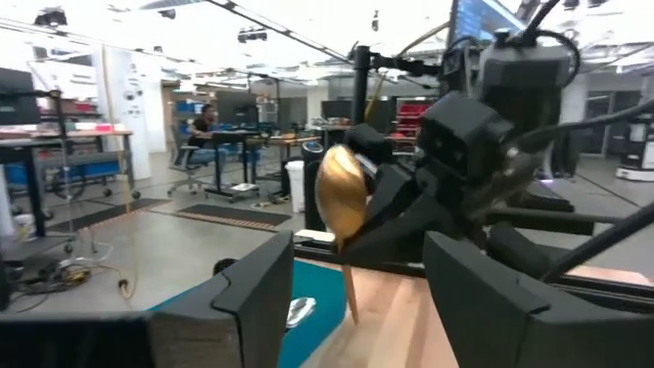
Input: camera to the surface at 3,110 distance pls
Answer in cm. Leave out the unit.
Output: 242.3
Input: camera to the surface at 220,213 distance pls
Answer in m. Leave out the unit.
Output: 4.013
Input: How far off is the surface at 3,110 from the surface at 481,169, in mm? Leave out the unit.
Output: 3385
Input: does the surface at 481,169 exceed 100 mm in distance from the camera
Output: Yes
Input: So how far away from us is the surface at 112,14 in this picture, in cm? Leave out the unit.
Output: 473.0
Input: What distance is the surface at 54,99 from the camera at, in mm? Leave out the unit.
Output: 2622
